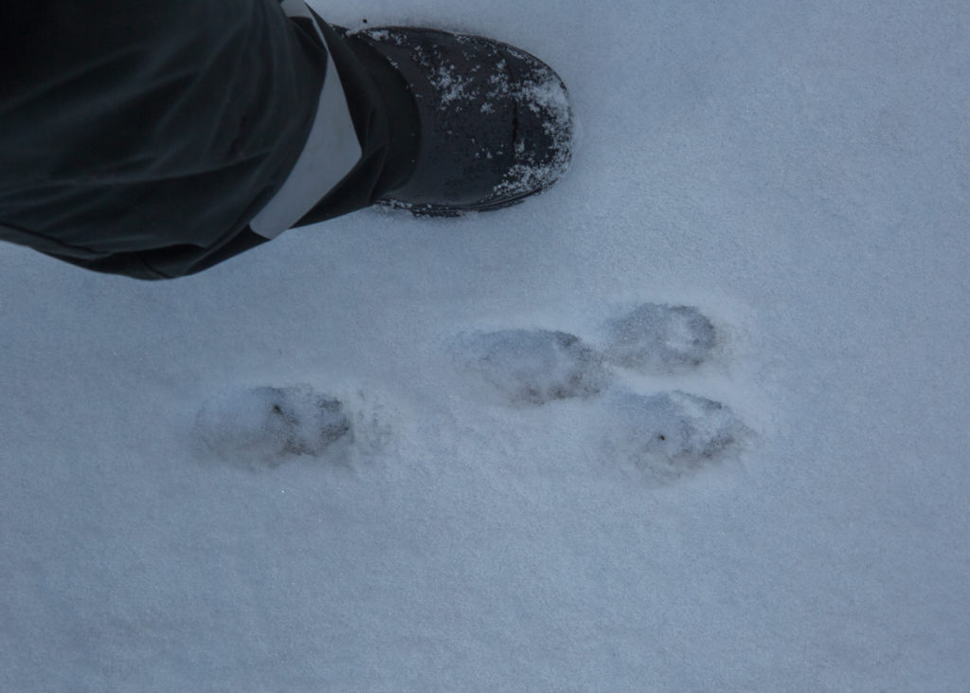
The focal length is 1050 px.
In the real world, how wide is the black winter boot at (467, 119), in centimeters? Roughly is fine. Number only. 12
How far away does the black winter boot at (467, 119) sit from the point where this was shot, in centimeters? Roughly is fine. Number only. 62
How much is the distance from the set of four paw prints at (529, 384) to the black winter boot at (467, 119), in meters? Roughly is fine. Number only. 0.17
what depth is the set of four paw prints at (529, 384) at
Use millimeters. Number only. 665
